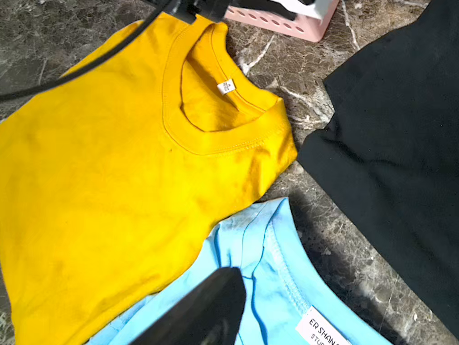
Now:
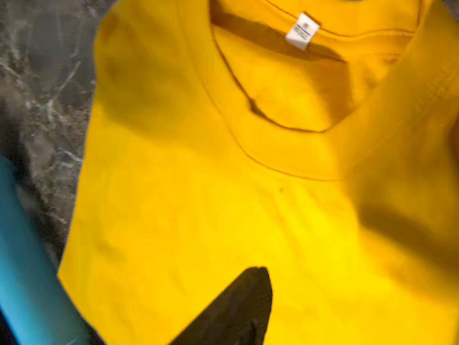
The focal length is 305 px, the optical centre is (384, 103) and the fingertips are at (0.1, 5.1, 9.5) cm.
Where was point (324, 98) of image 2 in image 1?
[217, 119]
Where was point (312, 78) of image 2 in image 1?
[217, 109]
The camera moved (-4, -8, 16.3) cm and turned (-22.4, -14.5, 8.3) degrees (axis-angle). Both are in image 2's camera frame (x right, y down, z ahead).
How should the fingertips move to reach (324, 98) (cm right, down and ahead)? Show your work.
Same point in image 1: (217, 119)
Lens distortion: small
Corrected for the turn = (217, 119) rotated by (22.4, 14.5, -8.3) degrees = (298, 18)
Parallax in y = 18 - 98 = -80 px
Pixels from centre = 18 - 103 = -85 px
Depth = (focal length * move down - pixels from centre * move ahead) / parallax = (305 * (-8) - (-85) * 16.3) / (-80) = (-2440 - (-1385.5)) / (-80) = -1054.5 / (-80) = 13.2 cm
Right of the camera = (x - centre x) * depth / focal length = (324 - 384) * 13.2 / 305 = -2.6 cm
Down from the camera = (y - centre y) * depth / focal length = (98 - 103) * 13.2 / 305 = -0.2 cm
From the fingertips = (right, down, depth) - fingertips = (-2.6, -0.2, 13.2) - (0.1, 5.1, 9.5) = (-2.7, -5.3, 3.7) cm
Between the fingers? no
